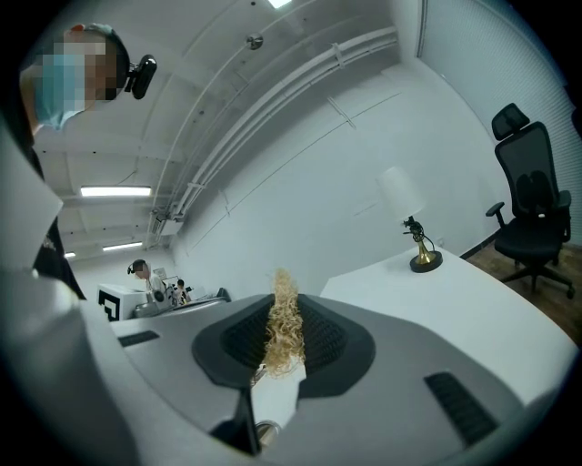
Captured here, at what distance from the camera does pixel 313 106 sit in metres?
1.623

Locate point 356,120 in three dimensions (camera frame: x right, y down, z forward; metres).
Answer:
(0.851, -1.397, 1.388)

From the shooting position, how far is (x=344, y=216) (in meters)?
1.603

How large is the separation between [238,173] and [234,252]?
1.541 metres

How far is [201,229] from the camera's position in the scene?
3.192 metres

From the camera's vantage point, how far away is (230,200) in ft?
8.381

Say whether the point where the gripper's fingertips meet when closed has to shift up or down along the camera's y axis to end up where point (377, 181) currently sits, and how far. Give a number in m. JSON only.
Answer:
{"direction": "up", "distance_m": 0.231}

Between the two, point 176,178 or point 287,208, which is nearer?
point 287,208

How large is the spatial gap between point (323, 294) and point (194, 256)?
4189 mm

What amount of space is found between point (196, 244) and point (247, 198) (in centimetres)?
232.6

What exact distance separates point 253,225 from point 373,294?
2117 mm

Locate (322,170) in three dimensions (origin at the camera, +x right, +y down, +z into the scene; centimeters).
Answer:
(42.3, -76.2, 167.5)

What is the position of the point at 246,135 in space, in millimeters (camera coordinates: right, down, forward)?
(-631, -1389, 1745)

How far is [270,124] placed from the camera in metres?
1.975

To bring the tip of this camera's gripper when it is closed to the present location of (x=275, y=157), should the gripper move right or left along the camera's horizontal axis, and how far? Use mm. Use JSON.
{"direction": "left", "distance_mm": 221}

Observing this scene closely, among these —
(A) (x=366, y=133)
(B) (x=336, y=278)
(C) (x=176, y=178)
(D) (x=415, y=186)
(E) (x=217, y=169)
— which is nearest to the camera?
(D) (x=415, y=186)

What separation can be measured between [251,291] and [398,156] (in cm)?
313.8

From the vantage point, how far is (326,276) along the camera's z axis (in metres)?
1.770

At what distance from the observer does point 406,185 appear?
1.176ft

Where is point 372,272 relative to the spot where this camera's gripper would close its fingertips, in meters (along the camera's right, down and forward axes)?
(0.418, 0.162, 0.500)

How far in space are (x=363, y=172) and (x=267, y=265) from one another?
6.371ft

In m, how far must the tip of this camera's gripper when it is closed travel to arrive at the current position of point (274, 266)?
2.151

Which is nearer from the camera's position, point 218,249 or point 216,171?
point 216,171

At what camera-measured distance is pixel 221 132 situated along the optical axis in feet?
7.259

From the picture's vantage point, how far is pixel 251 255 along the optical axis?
2.391 metres

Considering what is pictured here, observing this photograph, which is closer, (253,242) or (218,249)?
(253,242)

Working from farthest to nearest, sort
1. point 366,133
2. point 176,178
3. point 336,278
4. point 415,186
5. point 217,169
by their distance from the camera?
1. point 176,178
2. point 217,169
3. point 366,133
4. point 336,278
5. point 415,186
